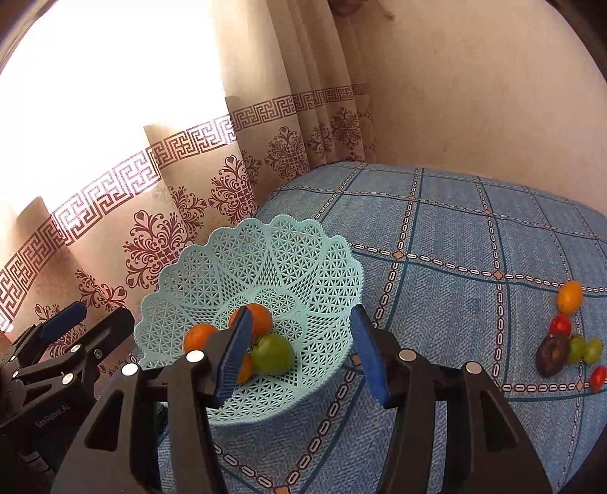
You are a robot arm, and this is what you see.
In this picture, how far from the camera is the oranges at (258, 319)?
188 mm
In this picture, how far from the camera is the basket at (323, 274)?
225 mm
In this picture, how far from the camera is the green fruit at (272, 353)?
164 mm
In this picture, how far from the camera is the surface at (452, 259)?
226 mm
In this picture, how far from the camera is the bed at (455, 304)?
186 mm
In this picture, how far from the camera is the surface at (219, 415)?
121 mm
